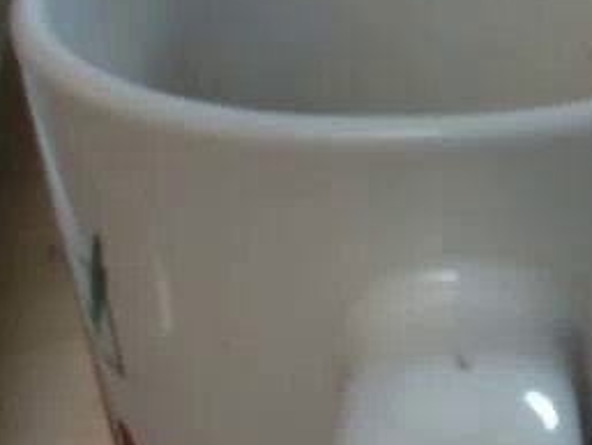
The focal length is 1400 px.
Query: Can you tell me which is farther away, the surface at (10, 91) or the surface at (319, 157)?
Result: The surface at (10, 91) is further.
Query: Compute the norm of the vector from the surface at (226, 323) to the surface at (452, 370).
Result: 2.5 cm or so.
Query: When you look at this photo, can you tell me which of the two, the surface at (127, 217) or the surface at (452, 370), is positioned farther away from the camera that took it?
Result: My answer is the surface at (127, 217).
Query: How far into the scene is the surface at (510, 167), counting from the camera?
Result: Depth: 10.6 cm.
